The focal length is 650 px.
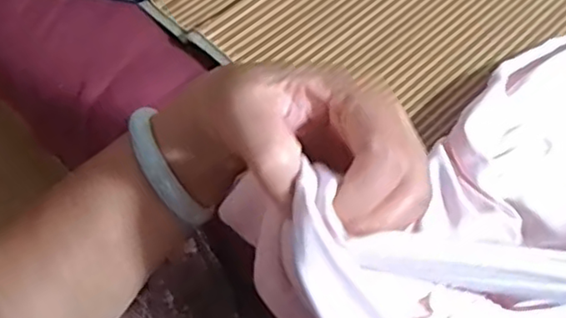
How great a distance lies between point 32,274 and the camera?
36.8cm

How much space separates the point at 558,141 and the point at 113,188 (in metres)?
0.33

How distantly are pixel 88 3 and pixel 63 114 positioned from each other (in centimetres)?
9.7

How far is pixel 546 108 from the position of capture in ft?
1.65

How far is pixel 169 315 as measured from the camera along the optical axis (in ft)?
1.45

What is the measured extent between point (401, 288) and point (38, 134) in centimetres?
39.1

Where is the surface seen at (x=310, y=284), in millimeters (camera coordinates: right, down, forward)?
(12, 55, 287)

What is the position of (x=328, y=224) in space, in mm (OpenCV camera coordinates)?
(18, 27, 266)

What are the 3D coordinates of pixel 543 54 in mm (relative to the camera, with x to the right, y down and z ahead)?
(214, -86, 541)

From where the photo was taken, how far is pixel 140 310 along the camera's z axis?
430mm

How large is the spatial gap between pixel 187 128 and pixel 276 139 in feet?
0.29

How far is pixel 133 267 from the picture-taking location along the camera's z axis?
1.241 feet

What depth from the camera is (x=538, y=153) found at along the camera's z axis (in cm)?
49.3

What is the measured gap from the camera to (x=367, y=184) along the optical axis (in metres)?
0.27

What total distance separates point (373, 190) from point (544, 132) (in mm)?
281

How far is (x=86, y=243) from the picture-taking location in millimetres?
367

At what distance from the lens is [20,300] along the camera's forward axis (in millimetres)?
369
